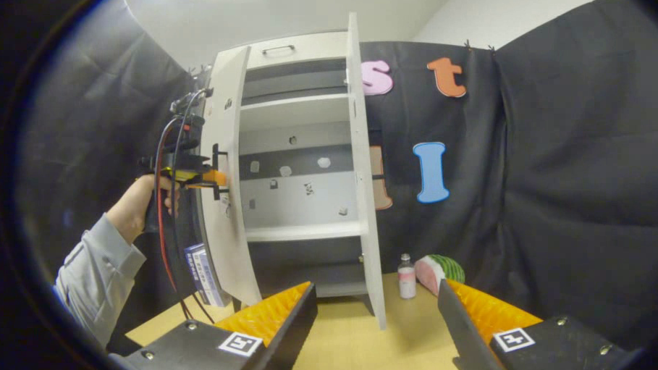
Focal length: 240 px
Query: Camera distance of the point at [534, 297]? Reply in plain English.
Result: Approximately 69.3 cm.
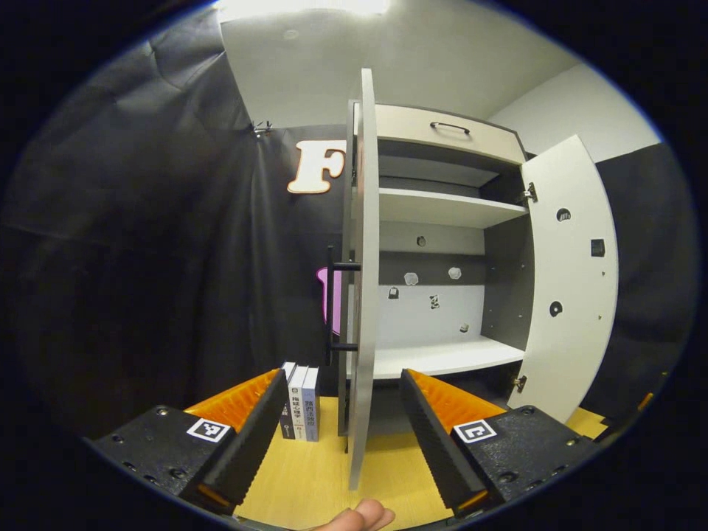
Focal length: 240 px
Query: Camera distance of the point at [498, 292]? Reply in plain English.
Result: Approximately 62.4 cm.
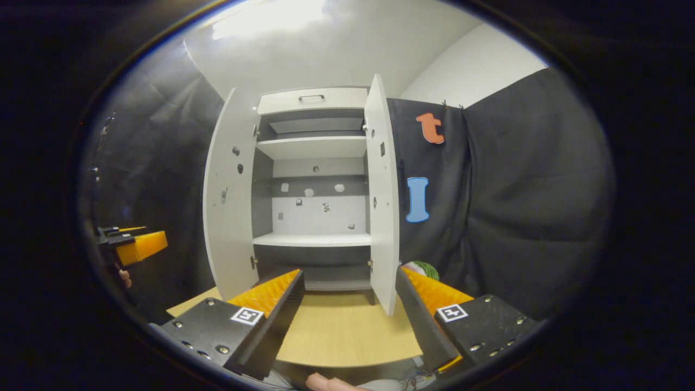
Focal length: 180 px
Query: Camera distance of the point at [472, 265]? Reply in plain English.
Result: Approximately 96.2 cm.
